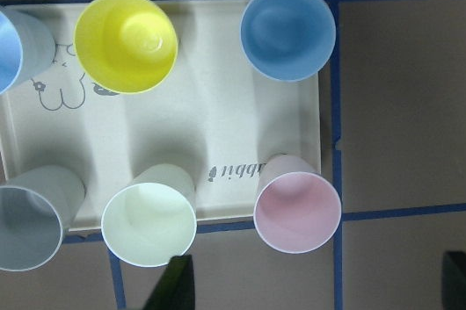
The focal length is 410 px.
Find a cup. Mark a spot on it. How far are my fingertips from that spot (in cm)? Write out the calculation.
Where the fingertips would meet: pixel (315, 262), depth: about 16.0 cm
Cup: pixel (38, 191), depth: about 29.5 cm
Forward = object depth - fingertip depth = 29.5 - 16.0 = 13.5 cm
Right of the fingertips: about -19.1 cm
Down from the fingertips: about -0.3 cm
Total distance = sqrt(forward^2 + right^2 + down^2) = sqrt(13.5^2 + (-19.1)^2 + (-0.3)^2) = 23.4 cm
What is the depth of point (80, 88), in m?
0.35
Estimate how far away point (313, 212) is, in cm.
35.4
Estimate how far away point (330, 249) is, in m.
0.42
